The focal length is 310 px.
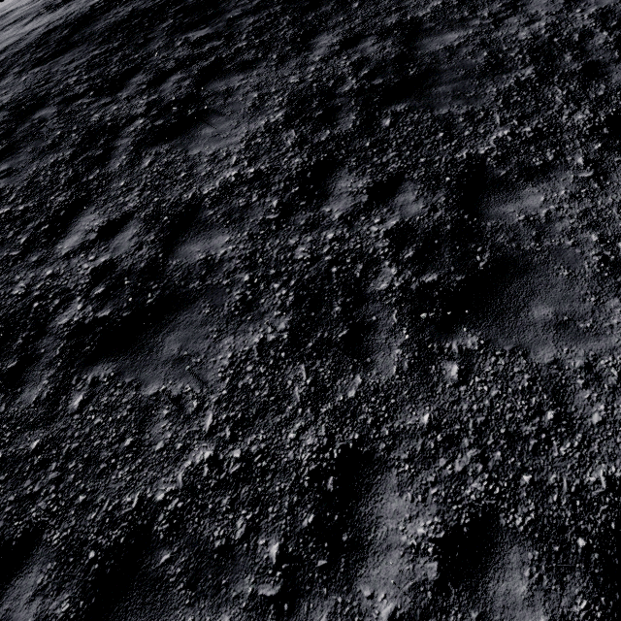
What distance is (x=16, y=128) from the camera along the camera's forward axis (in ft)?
22.0

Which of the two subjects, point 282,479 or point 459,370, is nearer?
point 282,479

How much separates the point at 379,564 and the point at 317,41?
8608 mm

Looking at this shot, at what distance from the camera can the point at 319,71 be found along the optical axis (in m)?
5.94

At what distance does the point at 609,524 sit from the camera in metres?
2.46

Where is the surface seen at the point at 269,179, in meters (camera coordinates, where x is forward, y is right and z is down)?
(4.82, -0.64, -2.04)

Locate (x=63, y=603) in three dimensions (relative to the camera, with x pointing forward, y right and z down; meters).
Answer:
(2.71, -2.16, 2.56)

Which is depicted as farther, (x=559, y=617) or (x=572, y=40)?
(x=572, y=40)

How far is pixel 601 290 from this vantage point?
10.9 feet

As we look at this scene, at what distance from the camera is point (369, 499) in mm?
2754

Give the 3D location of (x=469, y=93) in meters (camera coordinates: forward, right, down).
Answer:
(5.07, 2.59, -3.54)

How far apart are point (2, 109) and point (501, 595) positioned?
11978 millimetres

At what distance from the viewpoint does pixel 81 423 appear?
344 centimetres

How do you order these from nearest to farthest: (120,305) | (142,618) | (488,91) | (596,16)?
(142,618) < (120,305) < (488,91) < (596,16)

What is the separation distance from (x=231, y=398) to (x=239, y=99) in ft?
18.5

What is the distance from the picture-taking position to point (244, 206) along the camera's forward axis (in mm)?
4625

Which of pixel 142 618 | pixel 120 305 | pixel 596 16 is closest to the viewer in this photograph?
pixel 142 618

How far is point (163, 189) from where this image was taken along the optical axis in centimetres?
507

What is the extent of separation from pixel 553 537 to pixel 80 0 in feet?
55.0

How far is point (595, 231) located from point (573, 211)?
1.16 ft

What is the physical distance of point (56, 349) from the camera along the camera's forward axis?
155 inches

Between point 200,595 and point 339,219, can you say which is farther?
point 339,219

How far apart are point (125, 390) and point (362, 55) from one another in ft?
23.0
